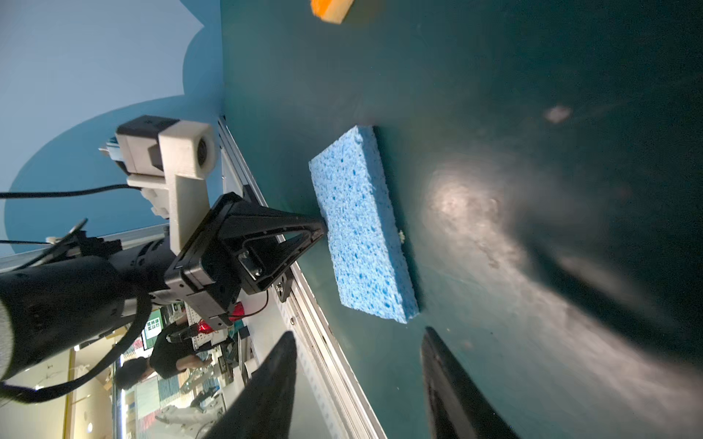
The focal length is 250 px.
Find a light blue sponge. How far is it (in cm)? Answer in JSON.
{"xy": [361, 228], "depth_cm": 16.4}
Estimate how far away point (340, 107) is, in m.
0.188
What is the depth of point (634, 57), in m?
0.072
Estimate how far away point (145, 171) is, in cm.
16.2
